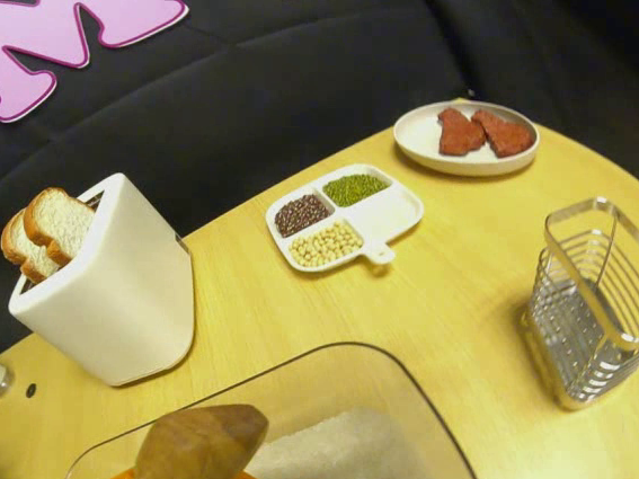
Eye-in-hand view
Depth of pixel (x=104, y=357) from the viewer in mm? No need to be exact. Number only. Answer: 289
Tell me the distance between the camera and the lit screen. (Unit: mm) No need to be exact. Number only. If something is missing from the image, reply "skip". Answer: skip
Give a pixel on a plate, and its distance along the optical axis in mm. If something is missing from the image, reply "skip". Answer: (x=419, y=138), 523mm
Looking at this photo, what's the depth of pixel (x=20, y=54) in mm? No need to be exact. Number only. Answer: 356
Point to the white toaster, then give the depth in mm. If something is missing from the image, reply "skip". Answer: (x=117, y=292), 268mm
